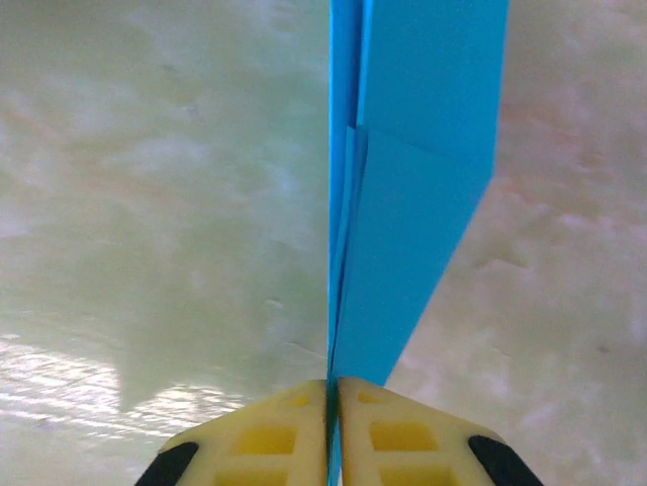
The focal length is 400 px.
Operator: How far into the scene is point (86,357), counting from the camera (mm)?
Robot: 114
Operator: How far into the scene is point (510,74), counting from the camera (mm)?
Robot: 156
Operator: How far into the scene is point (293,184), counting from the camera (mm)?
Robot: 130
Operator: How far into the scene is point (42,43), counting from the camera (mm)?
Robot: 103
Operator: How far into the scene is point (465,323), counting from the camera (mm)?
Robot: 160
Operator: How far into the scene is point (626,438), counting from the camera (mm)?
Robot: 205
